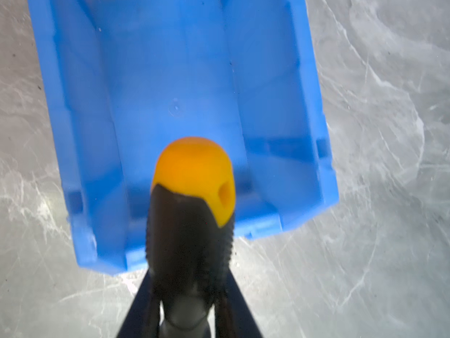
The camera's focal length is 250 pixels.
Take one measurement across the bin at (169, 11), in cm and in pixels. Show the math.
True span ≈ 14.9 cm
Edge pixels: (47, 102), (313, 53)
Apparent span = sqrt((313 - 47)^2 + (102 - 53)^2) = 270 px
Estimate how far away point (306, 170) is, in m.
0.154
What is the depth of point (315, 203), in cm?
15.0
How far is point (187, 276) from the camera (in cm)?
6.3
